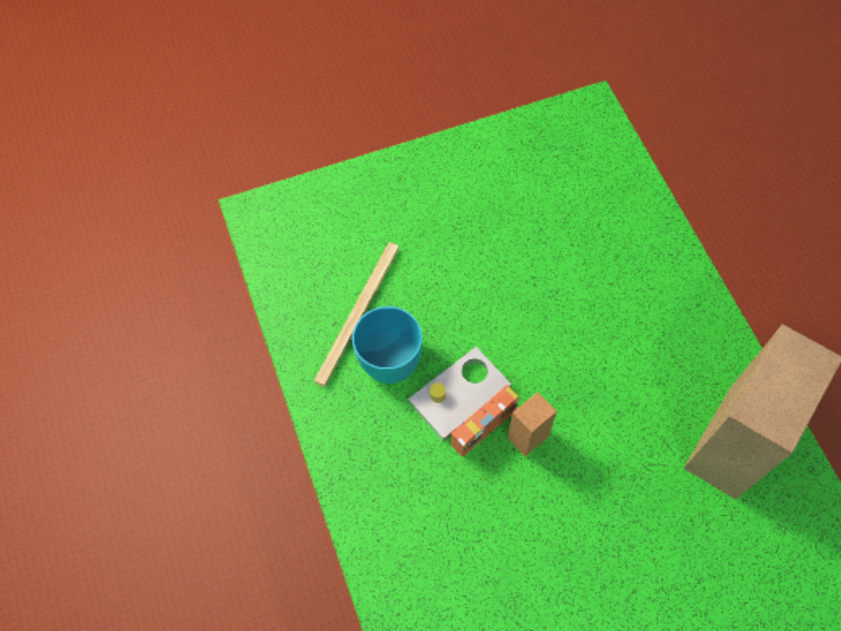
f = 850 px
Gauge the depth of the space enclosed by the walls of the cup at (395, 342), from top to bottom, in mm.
Around 59 millimetres.
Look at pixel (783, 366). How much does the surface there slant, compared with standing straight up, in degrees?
Around 90°.
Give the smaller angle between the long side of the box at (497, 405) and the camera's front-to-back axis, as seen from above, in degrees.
Around 51°.
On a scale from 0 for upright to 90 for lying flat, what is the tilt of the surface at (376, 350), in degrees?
Around 89°.
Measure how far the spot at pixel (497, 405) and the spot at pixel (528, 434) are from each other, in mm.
Around 67 millimetres.
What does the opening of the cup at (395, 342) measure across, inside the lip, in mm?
Around 85 millimetres.
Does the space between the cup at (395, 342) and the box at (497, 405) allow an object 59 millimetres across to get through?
Yes.
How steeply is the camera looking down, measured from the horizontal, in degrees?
Around 63°.
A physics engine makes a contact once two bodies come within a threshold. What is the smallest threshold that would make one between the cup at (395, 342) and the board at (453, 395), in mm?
Around 25 millimetres.
